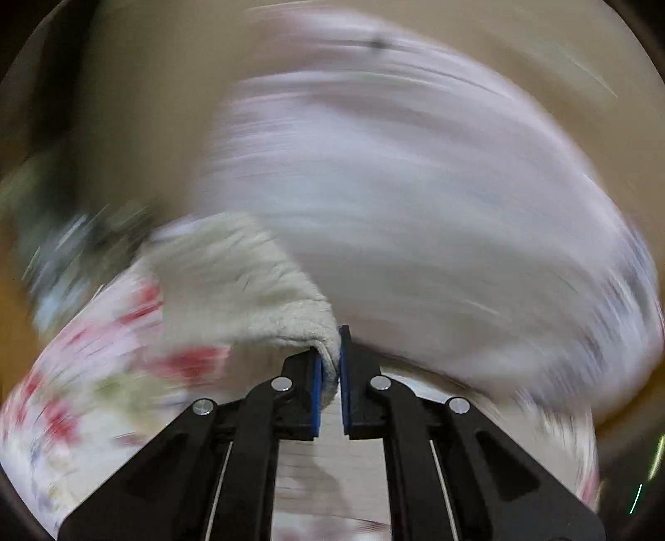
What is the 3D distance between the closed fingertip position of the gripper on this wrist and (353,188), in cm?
12.9

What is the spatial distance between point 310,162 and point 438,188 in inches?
4.43

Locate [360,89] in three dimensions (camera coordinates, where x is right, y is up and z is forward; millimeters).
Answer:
(23, 173, 194)

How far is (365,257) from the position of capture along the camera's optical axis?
211 millimetres

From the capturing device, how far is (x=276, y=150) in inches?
8.68

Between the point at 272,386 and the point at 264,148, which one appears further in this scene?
the point at 264,148

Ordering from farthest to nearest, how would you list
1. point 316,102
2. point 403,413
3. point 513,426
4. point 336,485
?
point 513,426
point 316,102
point 336,485
point 403,413

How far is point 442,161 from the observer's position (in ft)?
0.61

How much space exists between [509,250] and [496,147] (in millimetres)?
95

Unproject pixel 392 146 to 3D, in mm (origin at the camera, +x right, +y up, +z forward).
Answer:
(49, 107, 193)

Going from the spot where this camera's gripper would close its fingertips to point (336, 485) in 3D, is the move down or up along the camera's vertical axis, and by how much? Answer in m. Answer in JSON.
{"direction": "down", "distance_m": 0.150}

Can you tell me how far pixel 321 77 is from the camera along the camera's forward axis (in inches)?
7.94

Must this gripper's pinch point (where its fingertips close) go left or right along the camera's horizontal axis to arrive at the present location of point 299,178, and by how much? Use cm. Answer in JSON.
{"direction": "left", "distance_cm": 3.2}

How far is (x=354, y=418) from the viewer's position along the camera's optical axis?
0.07 m

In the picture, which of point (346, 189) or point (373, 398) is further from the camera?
point (346, 189)

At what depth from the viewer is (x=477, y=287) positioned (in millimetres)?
199

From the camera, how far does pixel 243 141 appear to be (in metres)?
0.23

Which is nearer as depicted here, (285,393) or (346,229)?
(285,393)

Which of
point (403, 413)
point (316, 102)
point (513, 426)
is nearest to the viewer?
point (403, 413)

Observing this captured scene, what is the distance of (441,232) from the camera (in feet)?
0.64

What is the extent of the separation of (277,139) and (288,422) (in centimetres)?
23.7

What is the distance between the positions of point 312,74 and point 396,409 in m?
0.28

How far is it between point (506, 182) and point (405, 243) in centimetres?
11.3

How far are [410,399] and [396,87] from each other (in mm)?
244

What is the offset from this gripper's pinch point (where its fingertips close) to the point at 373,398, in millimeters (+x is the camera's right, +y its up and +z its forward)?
(12, -4, -58)

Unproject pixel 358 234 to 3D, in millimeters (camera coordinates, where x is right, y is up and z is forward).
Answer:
(19, 32, 209)

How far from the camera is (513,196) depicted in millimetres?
180
